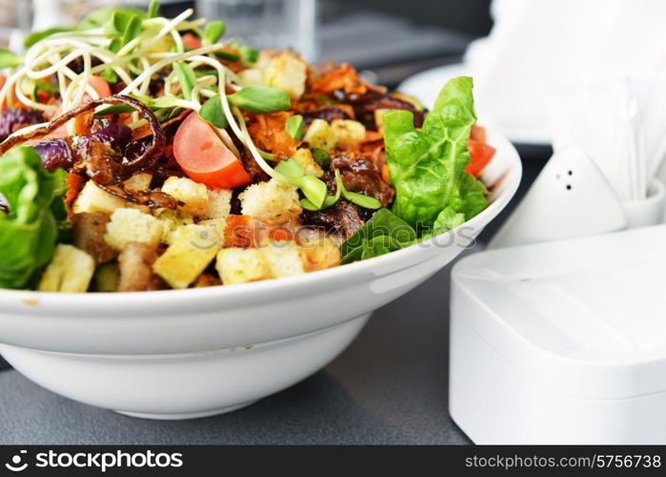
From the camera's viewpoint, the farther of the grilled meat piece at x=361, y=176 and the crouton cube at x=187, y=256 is the grilled meat piece.
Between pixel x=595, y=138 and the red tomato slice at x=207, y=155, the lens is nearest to the red tomato slice at x=207, y=155.
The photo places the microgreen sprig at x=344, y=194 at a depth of 0.565 m.
